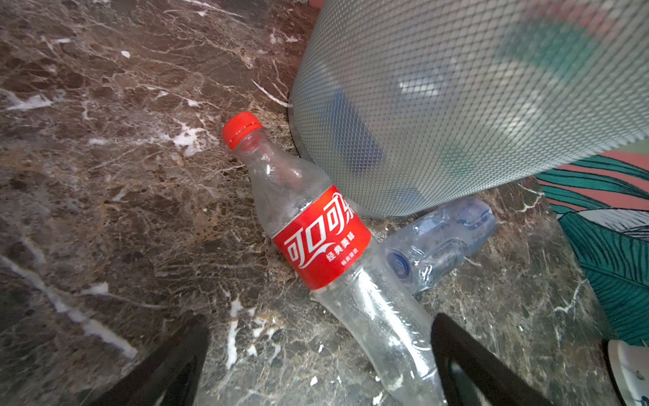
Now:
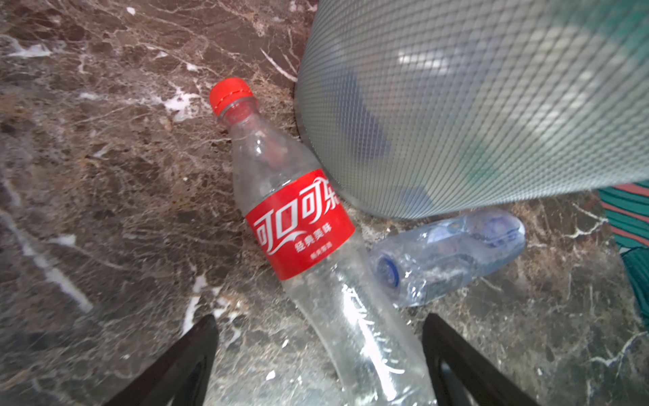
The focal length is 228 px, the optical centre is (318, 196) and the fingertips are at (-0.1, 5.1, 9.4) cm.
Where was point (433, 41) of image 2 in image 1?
[419, 72]
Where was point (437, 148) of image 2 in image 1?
[428, 154]
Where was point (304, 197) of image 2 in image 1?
[327, 212]
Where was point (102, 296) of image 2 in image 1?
[145, 338]
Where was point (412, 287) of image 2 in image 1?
[422, 273]
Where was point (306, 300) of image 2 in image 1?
[337, 303]
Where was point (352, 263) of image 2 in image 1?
[375, 262]
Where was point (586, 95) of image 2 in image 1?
[537, 105]
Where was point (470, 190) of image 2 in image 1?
[454, 185]
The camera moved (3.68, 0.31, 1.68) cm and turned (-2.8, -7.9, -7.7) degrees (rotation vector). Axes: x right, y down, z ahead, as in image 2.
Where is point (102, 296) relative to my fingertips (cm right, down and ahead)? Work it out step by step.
In image 1: (145, 338)
Lens distortion: small
With the camera's turn undone = (145, 338) rotated by (2.8, 7.9, 7.7) degrees = (179, 292)
Parallax in x = 179 - 102 = 77 px
Pixels from centre = 179 - 318 = -139 px
Depth = (focal length × move right - pixels from centre × move ahead) / parallax = (228 × 3.68 - (-139) × 1.68) / 77 = (839.04 - (-233.52)) / 77 = 1072.56 / 77 = 13.9 cm
Right of the camera ≈ -13.1 cm
Down from the camera ≈ 5.7 cm
From the fingertips = (right, down, depth) - fingertips = (-13.1, 5.7, 13.9) - (-0.1, 5.1, 9.4) = (-13.0, 0.6, 4.5) cm
Between the fingers? no
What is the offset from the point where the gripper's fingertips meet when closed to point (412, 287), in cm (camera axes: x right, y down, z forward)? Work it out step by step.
In image 1: (422, 273)
Lens distortion: small
With the camera's turn undone = (422, 273) rotated by (2.8, 7.9, 7.7) degrees = (449, 282)
Parallax in x = 449 - 412 = 37 px
Pixels from centre = 449 - 318 = 131 px
Depth = (focal length × move right - pixels from centre × move ahead) / parallax = (228 × 3.68 - 131 × 1.68) / 37 = (839.04 - 220.08) / 37 = 618.96 / 37 = 16.7 cm
Right of the camera ≈ 6.9 cm
Down from the camera ≈ 6.2 cm
From the fingertips = (right, down, depth) - fingertips = (6.9, 6.2, 16.7) - (-0.1, 5.1, 9.4) = (7.0, 1.1, 7.3) cm
Between the fingers? no
